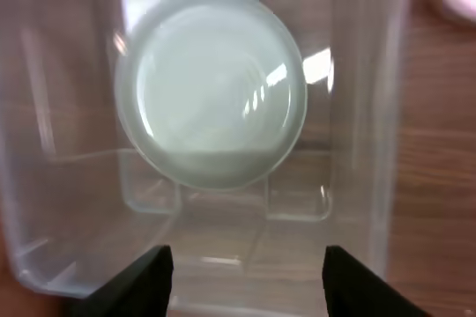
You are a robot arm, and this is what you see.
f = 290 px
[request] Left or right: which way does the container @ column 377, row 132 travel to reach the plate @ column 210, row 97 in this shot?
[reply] left
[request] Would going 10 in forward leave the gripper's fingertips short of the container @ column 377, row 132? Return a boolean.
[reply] false
